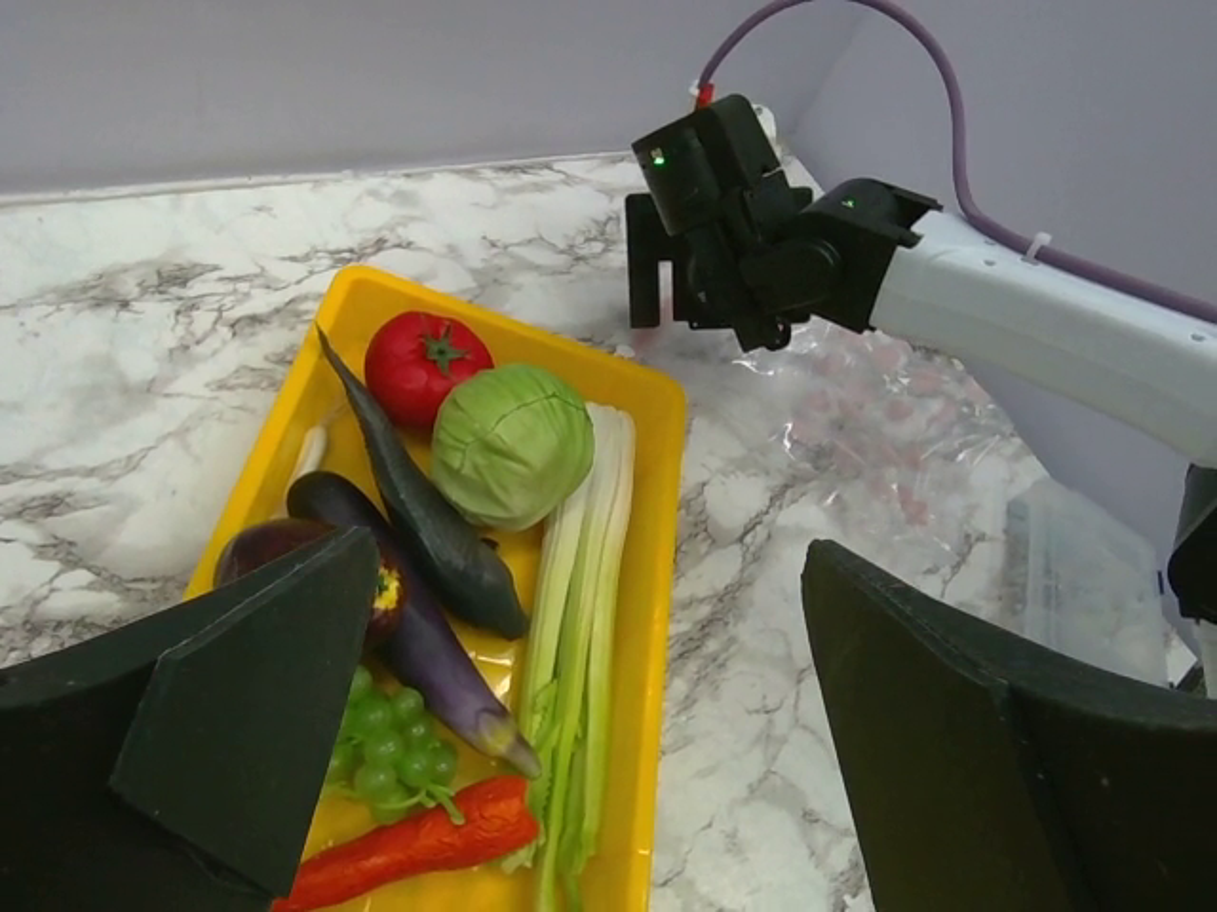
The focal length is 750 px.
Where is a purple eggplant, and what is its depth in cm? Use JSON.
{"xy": [424, 654], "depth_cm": 39.1}
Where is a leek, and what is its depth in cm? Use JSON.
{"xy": [563, 713], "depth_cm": 41.7}
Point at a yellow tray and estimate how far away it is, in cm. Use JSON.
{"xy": [366, 295], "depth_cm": 47.9}
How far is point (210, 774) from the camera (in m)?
0.090
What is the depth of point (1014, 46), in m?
0.706
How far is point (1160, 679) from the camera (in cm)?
62.3
